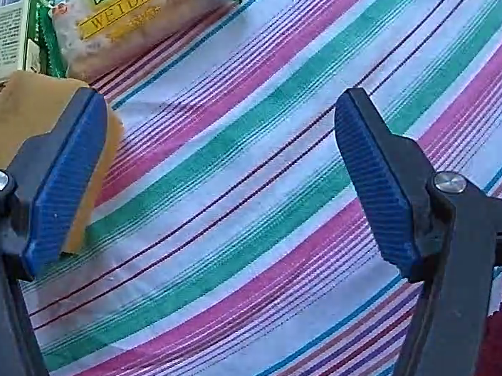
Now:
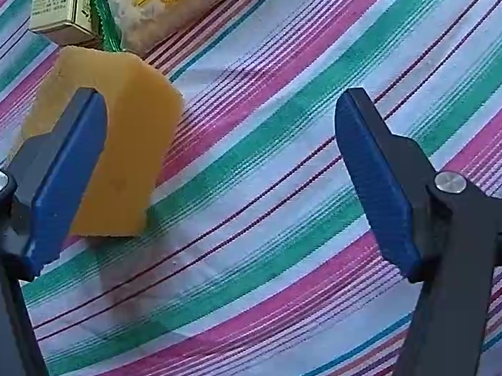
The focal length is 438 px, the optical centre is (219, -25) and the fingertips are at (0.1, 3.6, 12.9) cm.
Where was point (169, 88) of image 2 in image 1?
[113, 115]
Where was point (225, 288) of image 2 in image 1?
[160, 303]
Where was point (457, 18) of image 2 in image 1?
[376, 65]
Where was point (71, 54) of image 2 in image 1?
[23, 78]
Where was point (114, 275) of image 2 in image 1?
[52, 291]
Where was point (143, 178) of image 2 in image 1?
[89, 196]
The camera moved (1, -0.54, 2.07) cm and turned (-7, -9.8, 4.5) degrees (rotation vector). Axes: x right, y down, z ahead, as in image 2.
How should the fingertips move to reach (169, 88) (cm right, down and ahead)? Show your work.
Match in image 1: (113, 115)
Lens distortion: too large to triangulate
Depth ≈ 18.8 cm
Right of the camera ≈ -2.2 cm
Down from the camera ≈ 5.0 cm
From the fingertips = (right, down, depth) − fingertips = (-2.2, 5.0, 18.8) − (0.1, 3.6, 12.9) = (-2.3, 1.4, 5.9) cm
Between the fingers? no
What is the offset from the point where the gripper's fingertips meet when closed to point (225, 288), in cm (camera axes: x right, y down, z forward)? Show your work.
Match in image 1: (160, 303)
Lens distortion: too large to triangulate
Depth ≈ 14.7 cm
Right of the camera ≈ 0.2 cm
Down from the camera ≈ 12.9 cm
From the fingertips = (right, down, depth) − fingertips = (0.2, 12.9, 14.7) − (0.1, 3.6, 12.9) = (0.1, 9.3, 1.8) cm
Between the fingers? no
